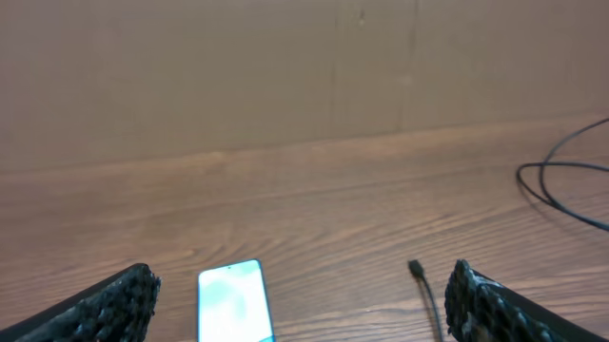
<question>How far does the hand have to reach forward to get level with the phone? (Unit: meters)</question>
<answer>0.169 metres</answer>
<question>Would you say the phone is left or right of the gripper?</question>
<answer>left</answer>
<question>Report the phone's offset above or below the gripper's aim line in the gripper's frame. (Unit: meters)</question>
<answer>0.207 metres down</answer>
